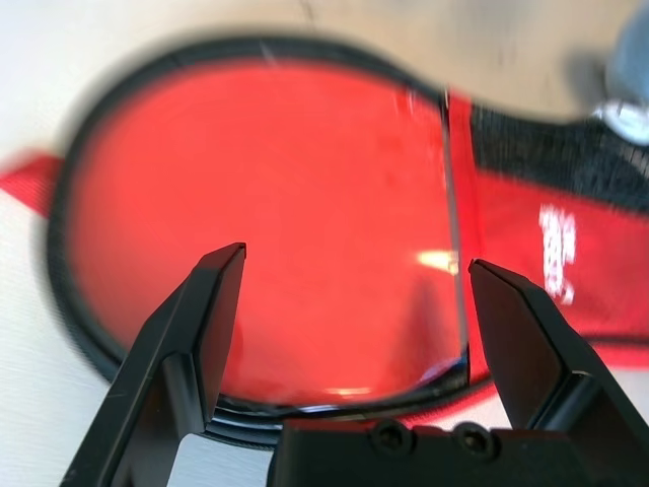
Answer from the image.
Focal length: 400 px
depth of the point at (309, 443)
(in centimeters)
About 5.8 centimeters.
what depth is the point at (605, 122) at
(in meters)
Looks like 0.183 meters.
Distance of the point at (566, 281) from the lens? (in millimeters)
Somewhere near 155 millimeters.
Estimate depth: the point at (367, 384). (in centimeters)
14.4 centimeters.
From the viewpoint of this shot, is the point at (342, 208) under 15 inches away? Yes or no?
yes
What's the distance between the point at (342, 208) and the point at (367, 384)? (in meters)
It comes to 0.070 meters.
